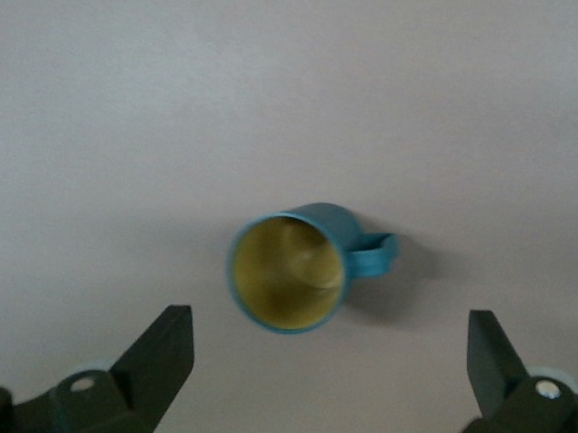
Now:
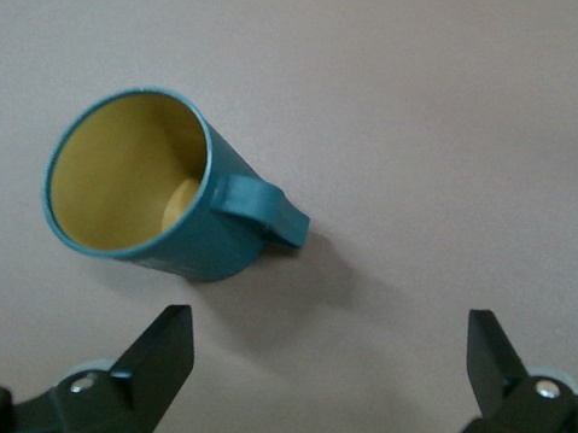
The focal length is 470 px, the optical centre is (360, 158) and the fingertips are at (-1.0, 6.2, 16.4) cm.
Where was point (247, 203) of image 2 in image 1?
[375, 267]
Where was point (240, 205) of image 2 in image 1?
[371, 270]
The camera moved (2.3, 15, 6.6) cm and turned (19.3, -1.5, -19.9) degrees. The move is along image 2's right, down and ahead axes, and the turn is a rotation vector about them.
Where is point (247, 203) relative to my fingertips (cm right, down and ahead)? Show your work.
Same point in image 1: (375, 267)
Lens distortion: small
With the camera's turn undone = (375, 267) rotated by (-19.3, 1.5, 19.9) degrees = (316, 453)
Shift in y = 453 - 203 = 250 px
Pixels from centre = 453 - 158 = 295 px
Depth = (focal length * move down - pixels from centre * move ahead) / shift = (470 * 15 - 295 * 6.6) / 250 = (7050 - 1947) / 250 = 5103 / 250 = 20.4 cm
Right of the camera = (x - centre x) * depth / focal length = (247 - 360) * 20.4 / 470 = -4.9 cm
Down from the camera = (y - centre y) * depth / focal length = (203 - 158) * 20.4 / 470 = 2.0 cm
Offset = (right, down, depth) - fingertips = (-4.9, 2.0, 20.4) - (-1.0, 6.2, 16.4) = (-3.9, -4.2, 4.0) cm
Between the fingers? no
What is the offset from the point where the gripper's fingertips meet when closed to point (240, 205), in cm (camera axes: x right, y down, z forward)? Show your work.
Same point in image 1: (371, 270)
Lens distortion: small
With the camera's turn undone = (371, 270) rotated by (-19.3, 1.5, 19.9) degrees = (311, 455)
Shift in y = 455 - 205 = 250 px
Pixels from centre = 455 - 158 = 297 px
Depth = (focal length * move down - pixels from centre * move ahead) / shift = (470 * 15 - 297 * 6.6) / 250 = (7050 - 1960.2) / 250 = 5089.8 / 250 = 20.4 cm
Right of the camera = (x - centre x) * depth / focal length = (240 - 360) * 20.4 / 470 = -5.2 cm
Down from the camera = (y - centre y) * depth / focal length = (205 - 158) * 20.4 / 470 = 2.0 cm
Offset = (right, down, depth) - fingertips = (-5.2, 2.0, 20.4) - (-1.0, 6.2, 16.4) = (-4.2, -4.2, 4.0) cm
Between the fingers? no
